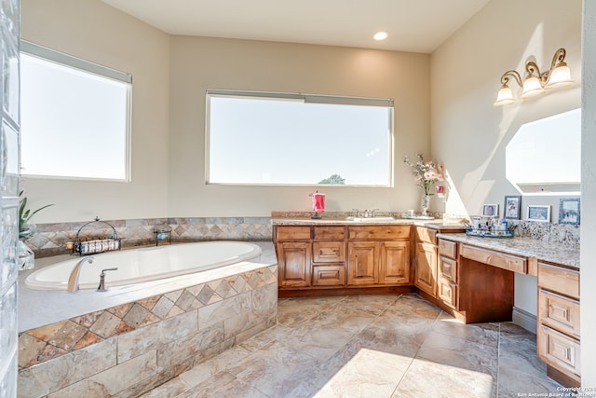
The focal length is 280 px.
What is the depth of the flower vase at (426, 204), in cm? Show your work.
Edge pixels: (426, 194), (424, 215)
Physical size ≈ 27.0 cm
Size in the image = sqrt((426 - 424)^2 + (215 - 194)^2) = 21 px
Distance = focal length * physical size / size in the image = 280 * 27.0 / 21 = 360.0 cm
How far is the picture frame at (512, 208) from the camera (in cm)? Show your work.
Edge pixels: (512, 195), (512, 219)
Physical size ≈ 21.2 cm
Size in the image = 219 - 195 = 24 px
Distance = focal length * physical size / size in the image = 280 * 21.2 / 24 = 247.3 cm
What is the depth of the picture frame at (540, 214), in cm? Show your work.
Edge pixels: (527, 213), (551, 213)
Physical size ≈ 18.8 cm
Size in the image = 551 - 527 = 24 px
Distance = focal length * physical size / size in the image = 280 * 18.8 / 24 = 219.3 cm
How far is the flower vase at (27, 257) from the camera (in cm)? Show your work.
Edge pixels: (21, 239), (22, 270)
Physical size ≈ 22.8 cm
Size in the image = sqrt((22 - 21)^2 + (270 - 239)^2) = 31 px
Distance = focal length * physical size / size in the image = 280 * 22.8 / 31 = 205.9 cm
